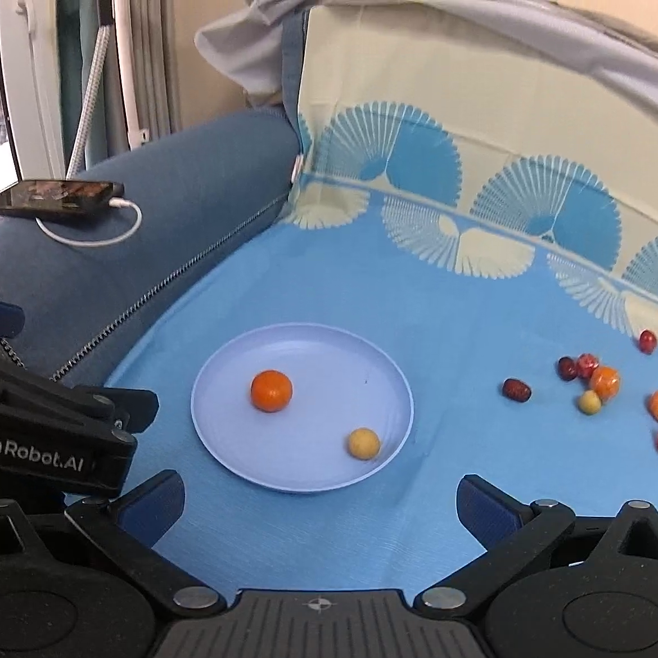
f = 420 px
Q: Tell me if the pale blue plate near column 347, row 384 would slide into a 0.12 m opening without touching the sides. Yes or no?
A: No
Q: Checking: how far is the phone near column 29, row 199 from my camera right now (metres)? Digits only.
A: 0.336
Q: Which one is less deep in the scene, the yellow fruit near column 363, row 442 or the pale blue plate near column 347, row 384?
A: yellow fruit
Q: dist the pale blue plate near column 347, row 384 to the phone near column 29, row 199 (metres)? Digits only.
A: 0.395
